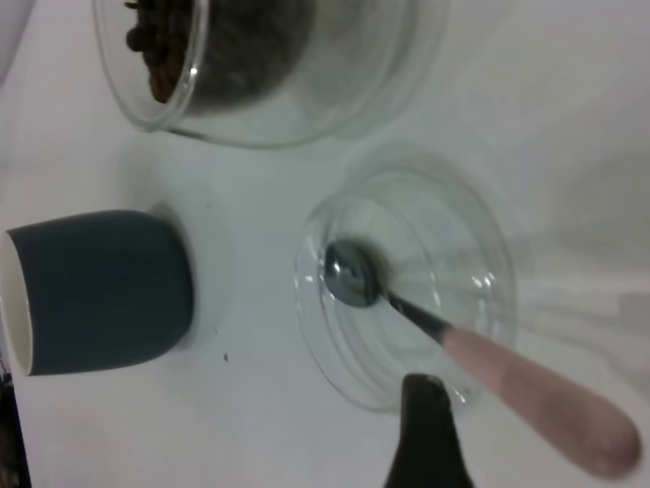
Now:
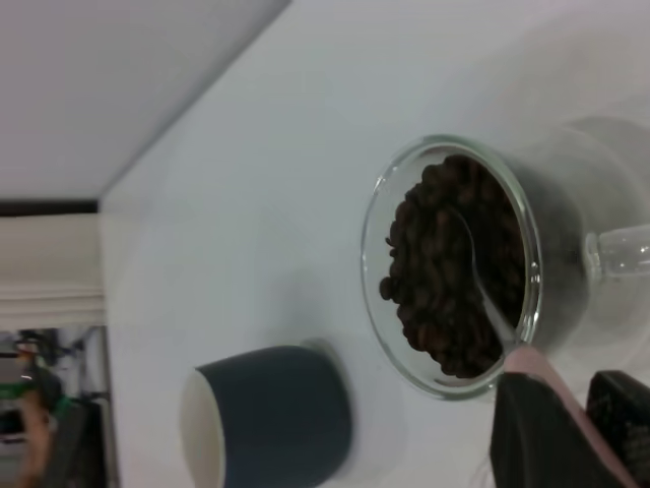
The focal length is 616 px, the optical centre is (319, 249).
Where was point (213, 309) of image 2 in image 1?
hidden
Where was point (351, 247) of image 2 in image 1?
hidden
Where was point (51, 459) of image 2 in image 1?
out of view
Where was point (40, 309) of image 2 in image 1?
out of view
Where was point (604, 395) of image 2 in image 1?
on the gripper
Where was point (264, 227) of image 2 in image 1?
[102, 105]
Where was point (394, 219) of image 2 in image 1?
out of view
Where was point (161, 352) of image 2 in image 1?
hidden
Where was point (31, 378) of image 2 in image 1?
out of view
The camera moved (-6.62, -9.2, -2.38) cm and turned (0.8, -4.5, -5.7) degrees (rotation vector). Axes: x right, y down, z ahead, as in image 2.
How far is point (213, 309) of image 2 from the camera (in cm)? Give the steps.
In image 1: hidden, so can't triangulate
Depth by eye ≈ 57.6 cm
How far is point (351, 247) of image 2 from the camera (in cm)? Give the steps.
In image 1: hidden, so can't triangulate
Depth by eye ≈ 38.2 cm
